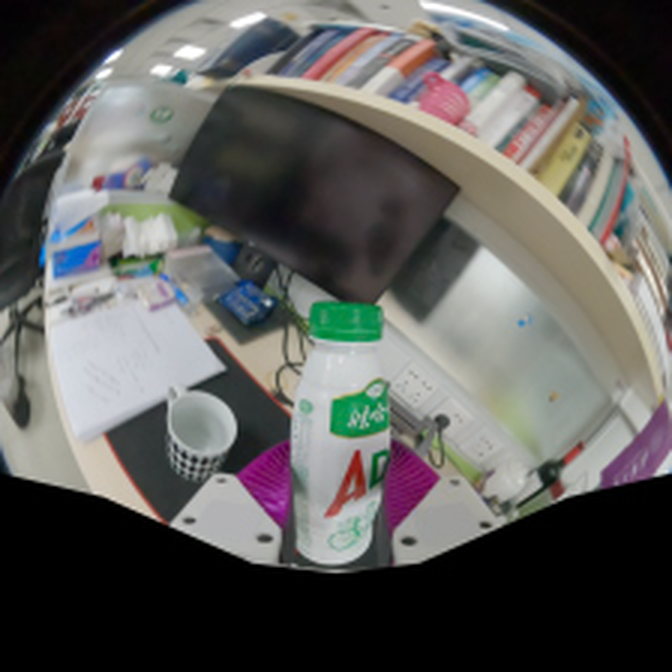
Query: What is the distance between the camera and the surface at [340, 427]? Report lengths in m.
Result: 0.100
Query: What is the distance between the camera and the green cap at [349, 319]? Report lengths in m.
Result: 0.104
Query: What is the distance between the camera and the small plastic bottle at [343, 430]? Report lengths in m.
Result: 0.100
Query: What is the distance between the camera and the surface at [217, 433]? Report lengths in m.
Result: 0.288
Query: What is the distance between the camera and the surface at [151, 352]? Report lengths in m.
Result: 0.344
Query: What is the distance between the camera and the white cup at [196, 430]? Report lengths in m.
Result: 0.285
